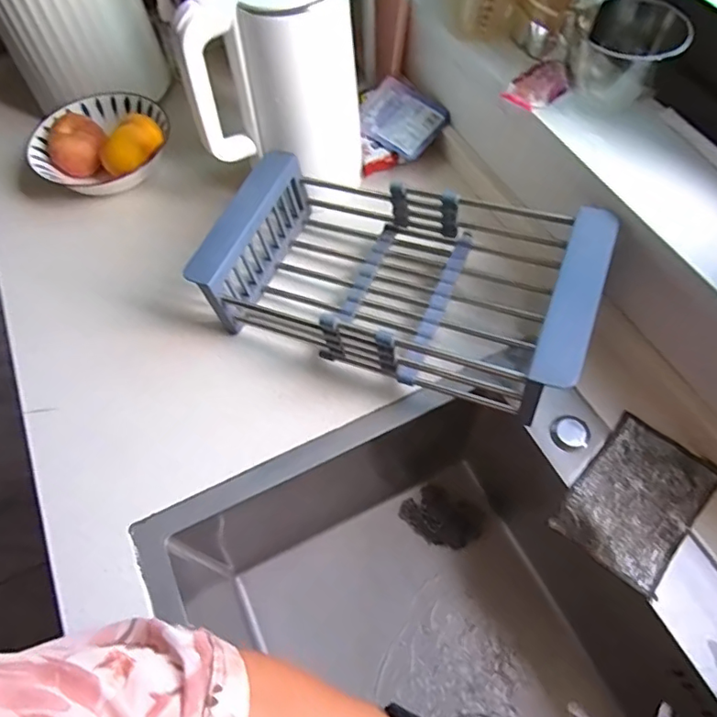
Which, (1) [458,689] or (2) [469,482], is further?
(2) [469,482]

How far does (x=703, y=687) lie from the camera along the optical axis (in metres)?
0.432

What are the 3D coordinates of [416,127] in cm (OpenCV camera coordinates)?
(7.5, -29.9, 69.4)

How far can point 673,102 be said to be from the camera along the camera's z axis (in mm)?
507

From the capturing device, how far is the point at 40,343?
23.74 inches

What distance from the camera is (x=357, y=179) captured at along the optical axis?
2.295ft

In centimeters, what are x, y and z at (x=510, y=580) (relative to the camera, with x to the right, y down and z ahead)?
(18.3, 26.8, 64.6)

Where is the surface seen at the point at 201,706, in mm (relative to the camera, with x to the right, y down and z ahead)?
(-76, 169, 261)

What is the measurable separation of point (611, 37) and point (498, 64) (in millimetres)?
137

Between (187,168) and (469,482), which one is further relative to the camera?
(187,168)

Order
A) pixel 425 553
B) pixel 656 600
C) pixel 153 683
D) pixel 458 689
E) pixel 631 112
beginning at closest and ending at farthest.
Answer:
pixel 153 683
pixel 656 600
pixel 631 112
pixel 458 689
pixel 425 553

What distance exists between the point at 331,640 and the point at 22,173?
713 millimetres

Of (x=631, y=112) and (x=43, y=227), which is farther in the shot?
(x=43, y=227)

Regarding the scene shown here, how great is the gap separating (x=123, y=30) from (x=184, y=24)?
14.09 inches

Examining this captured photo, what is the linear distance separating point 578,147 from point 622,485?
33.0 cm

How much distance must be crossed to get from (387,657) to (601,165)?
57.8cm

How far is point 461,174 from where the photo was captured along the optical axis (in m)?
0.703

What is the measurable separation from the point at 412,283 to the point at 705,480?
0.342 m

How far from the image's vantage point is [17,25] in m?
0.694

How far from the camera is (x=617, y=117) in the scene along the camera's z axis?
1.777 feet

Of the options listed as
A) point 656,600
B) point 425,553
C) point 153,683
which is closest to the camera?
point 153,683

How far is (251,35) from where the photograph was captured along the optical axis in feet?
1.703

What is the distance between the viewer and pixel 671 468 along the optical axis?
19.54 inches
